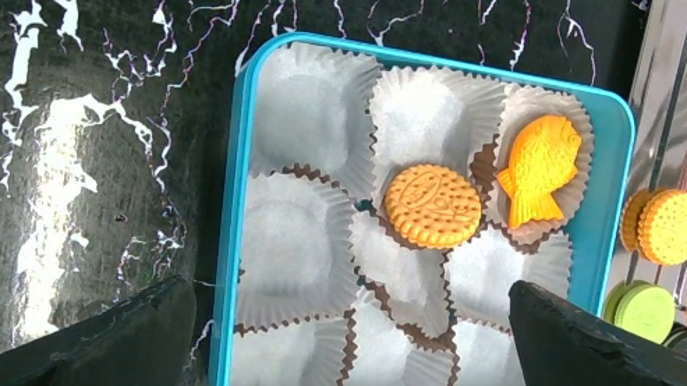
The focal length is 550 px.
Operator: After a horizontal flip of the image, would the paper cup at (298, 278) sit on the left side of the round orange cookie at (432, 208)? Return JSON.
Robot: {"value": "no"}
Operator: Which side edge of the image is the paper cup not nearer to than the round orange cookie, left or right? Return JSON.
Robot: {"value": "right"}
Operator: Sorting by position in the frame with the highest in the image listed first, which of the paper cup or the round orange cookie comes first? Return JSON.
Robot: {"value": "the round orange cookie"}
